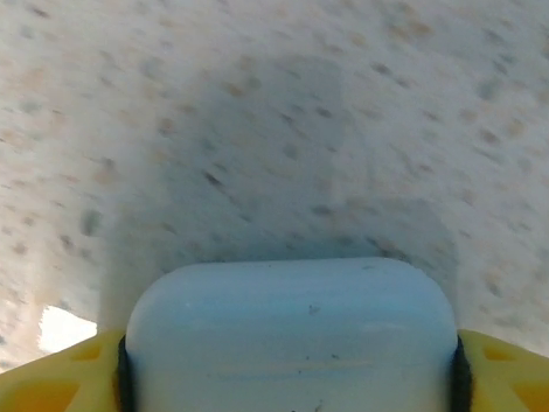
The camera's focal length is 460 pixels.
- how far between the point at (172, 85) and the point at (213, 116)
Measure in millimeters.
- About 10 millimeters
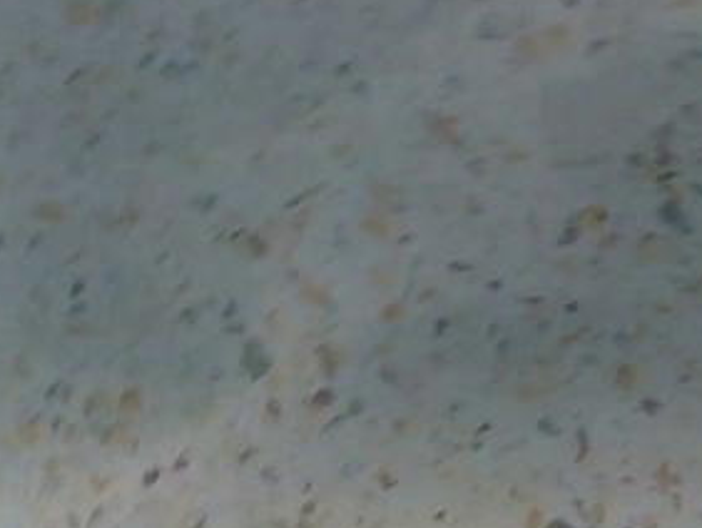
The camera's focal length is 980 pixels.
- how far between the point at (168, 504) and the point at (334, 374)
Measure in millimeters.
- About 30 millimeters
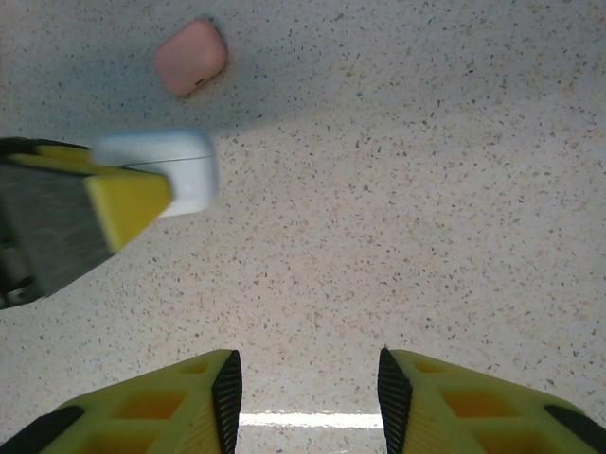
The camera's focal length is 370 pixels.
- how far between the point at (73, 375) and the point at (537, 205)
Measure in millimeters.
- About 411 millimeters
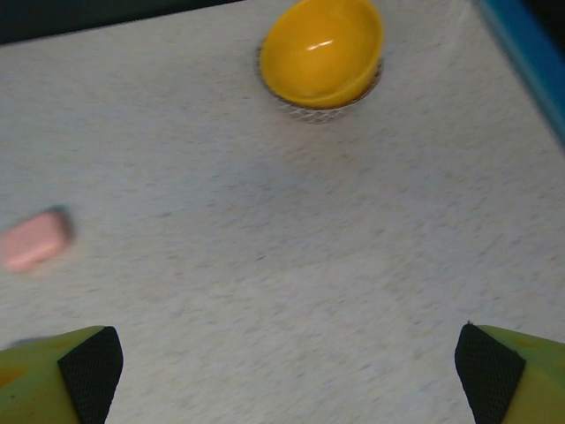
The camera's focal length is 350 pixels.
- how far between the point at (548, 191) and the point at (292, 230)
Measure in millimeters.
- About 245 millimeters
